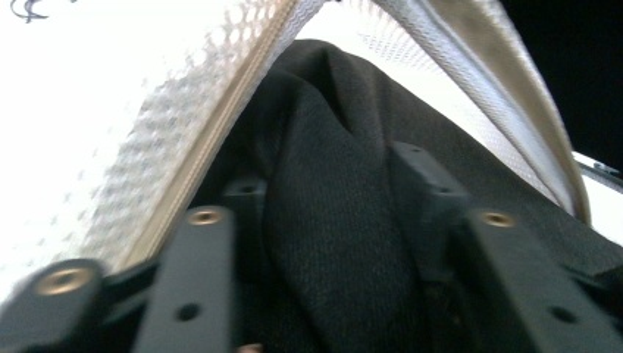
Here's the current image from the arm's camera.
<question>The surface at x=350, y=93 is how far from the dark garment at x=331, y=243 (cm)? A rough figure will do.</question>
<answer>6 centimetres</answer>
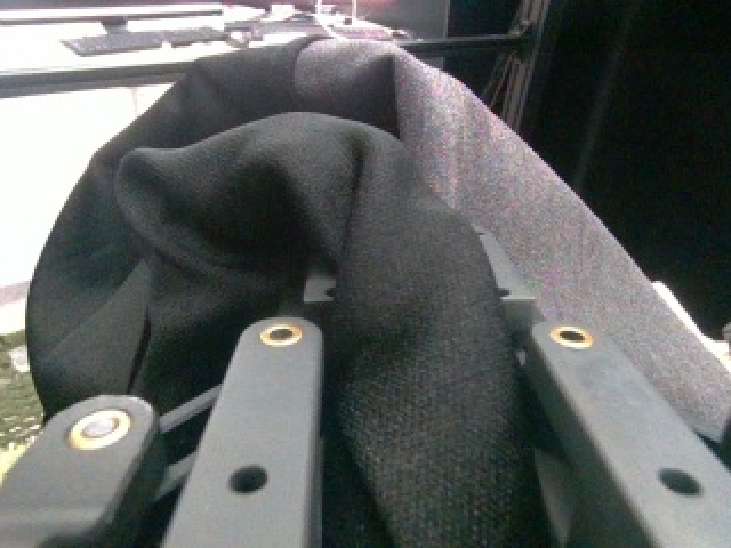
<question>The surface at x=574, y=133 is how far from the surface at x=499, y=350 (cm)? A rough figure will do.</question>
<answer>165 centimetres</answer>
